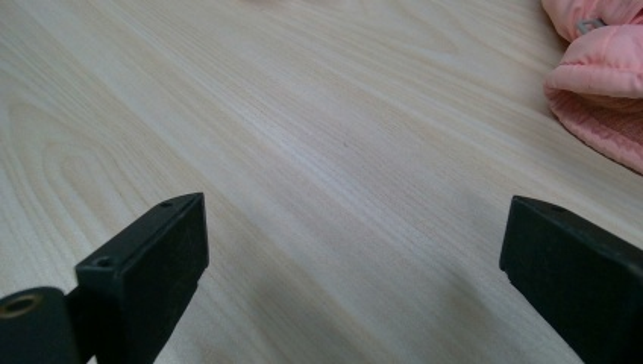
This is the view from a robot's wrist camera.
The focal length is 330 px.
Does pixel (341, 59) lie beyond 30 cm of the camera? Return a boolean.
False
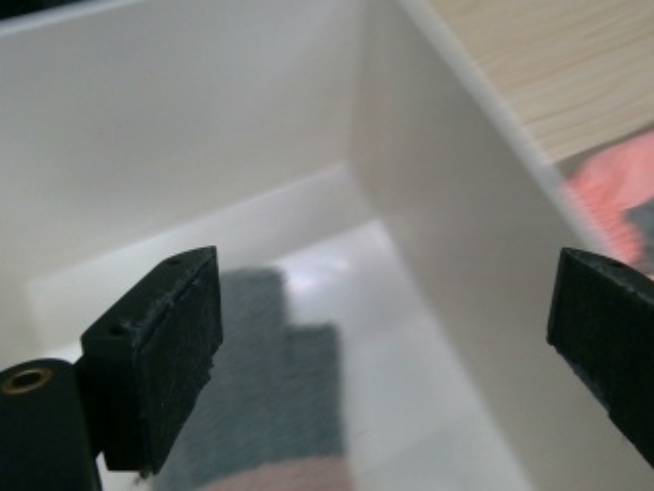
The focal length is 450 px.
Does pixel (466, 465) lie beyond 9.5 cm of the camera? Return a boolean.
True
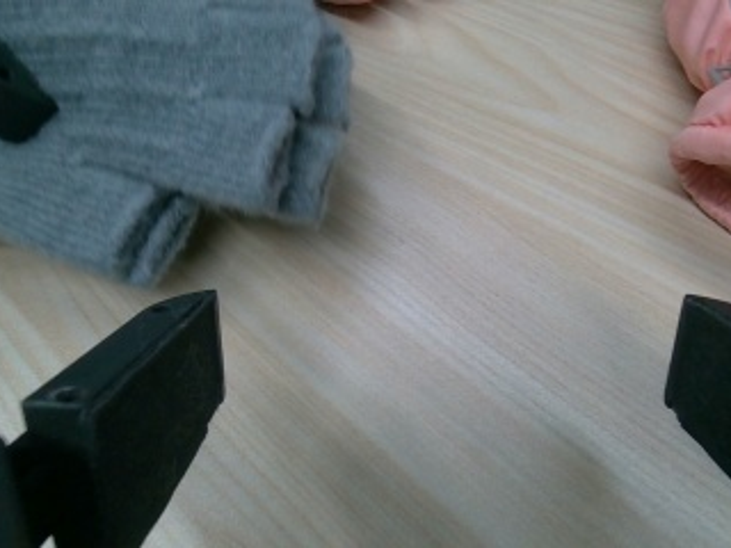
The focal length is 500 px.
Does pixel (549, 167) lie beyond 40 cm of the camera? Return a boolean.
False
